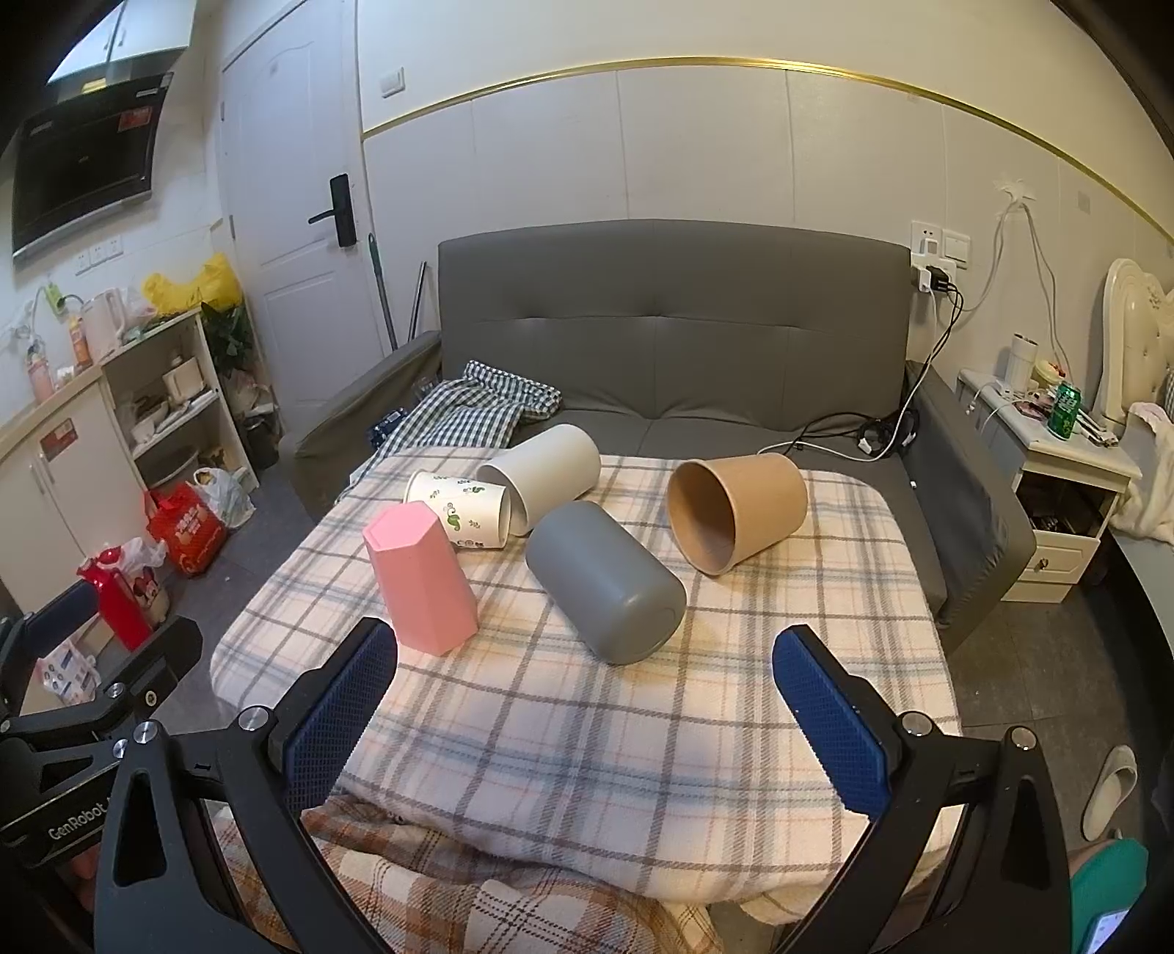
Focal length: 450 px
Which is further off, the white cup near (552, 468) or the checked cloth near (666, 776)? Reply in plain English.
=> From the camera's viewpoint, the farther of the white cup near (552, 468) and the checked cloth near (666, 776) is the white cup.
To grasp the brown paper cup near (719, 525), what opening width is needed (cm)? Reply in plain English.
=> The span of the brown paper cup near (719, 525) from edge to edge is 7.5 cm.
